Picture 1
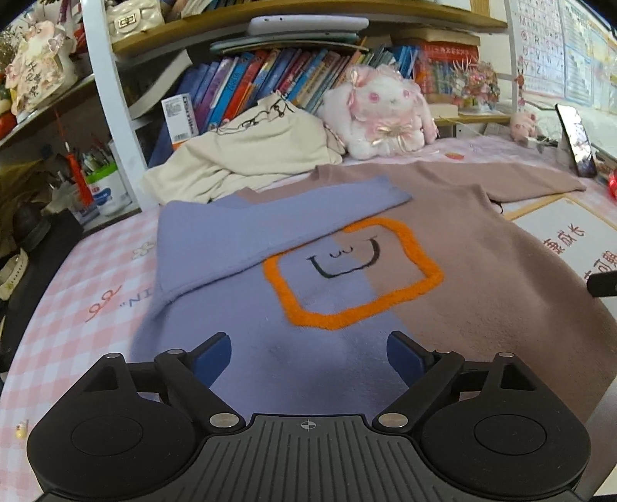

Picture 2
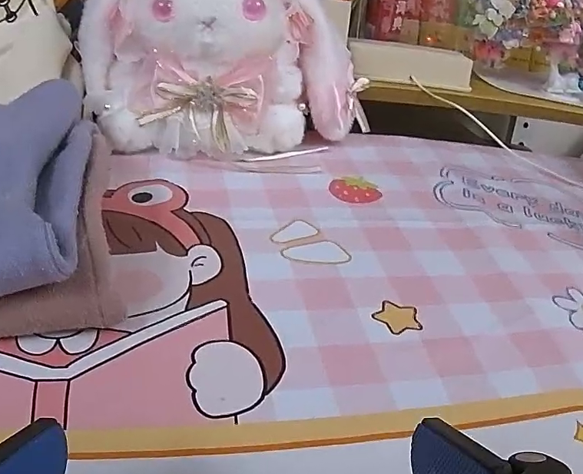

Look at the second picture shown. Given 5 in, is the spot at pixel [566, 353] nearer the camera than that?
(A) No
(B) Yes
A
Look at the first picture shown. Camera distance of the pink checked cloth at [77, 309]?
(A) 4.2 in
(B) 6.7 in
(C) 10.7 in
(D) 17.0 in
C
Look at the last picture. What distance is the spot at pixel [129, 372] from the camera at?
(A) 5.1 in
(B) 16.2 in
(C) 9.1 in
C
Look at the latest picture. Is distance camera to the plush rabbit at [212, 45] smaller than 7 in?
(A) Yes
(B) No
B
